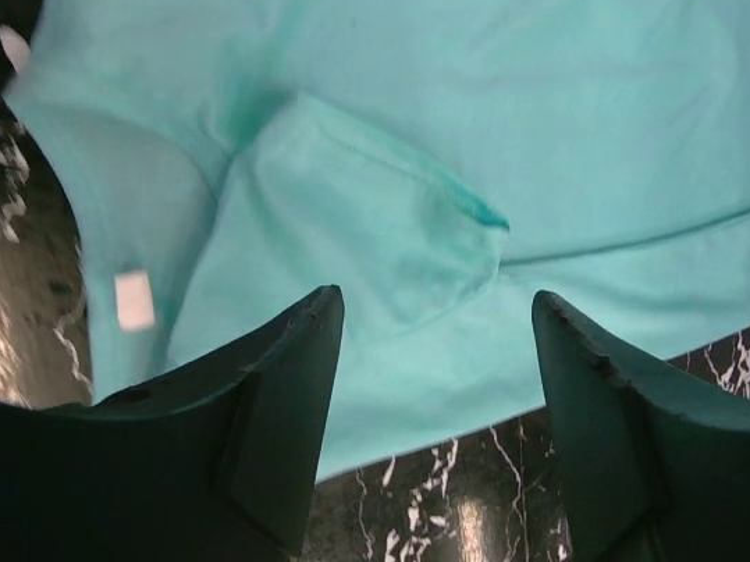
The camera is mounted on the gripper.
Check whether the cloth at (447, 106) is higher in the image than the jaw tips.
yes

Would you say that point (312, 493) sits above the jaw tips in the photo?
no

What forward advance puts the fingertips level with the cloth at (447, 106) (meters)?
0.181 meters

